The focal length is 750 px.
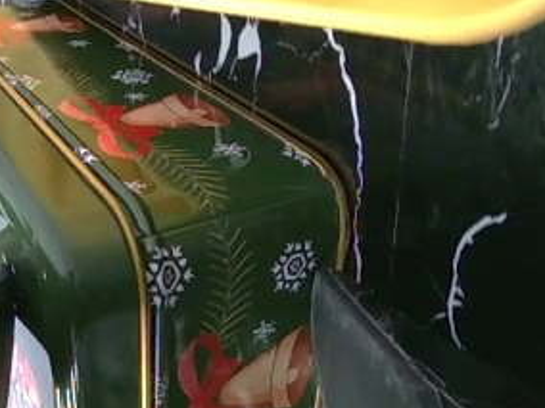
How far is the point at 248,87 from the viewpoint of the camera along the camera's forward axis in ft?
0.565

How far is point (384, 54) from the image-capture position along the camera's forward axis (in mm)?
134

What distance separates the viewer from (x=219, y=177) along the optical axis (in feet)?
0.453

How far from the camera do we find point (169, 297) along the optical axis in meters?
0.124

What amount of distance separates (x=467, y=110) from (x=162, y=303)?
5.8 cm

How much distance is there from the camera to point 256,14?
0.139 meters

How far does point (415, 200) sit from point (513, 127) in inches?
0.99

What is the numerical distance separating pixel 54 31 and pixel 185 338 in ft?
0.385

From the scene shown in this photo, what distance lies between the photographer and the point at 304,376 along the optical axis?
154 mm

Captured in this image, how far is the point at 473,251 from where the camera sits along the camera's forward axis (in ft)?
0.419

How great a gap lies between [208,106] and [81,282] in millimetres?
65

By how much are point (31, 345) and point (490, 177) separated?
0.088m

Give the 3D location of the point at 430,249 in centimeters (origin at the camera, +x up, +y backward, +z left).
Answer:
(-0.8, -13.5, -2.7)

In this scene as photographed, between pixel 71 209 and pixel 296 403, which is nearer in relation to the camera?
pixel 71 209

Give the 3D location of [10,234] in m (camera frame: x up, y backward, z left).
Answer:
(-0.006, -0.138, 0.050)

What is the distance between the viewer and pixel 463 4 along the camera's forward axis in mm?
104

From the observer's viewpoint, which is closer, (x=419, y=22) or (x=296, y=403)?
(x=419, y=22)

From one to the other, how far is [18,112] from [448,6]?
0.094 meters

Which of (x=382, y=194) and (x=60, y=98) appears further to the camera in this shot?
(x=60, y=98)

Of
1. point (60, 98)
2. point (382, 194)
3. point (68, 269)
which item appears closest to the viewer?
point (68, 269)

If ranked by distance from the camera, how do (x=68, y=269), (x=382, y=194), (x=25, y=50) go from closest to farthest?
(x=68, y=269) < (x=382, y=194) < (x=25, y=50)

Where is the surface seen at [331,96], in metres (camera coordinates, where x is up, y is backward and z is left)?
(0.021, -0.149, -0.011)

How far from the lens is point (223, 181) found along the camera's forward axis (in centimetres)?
13.7
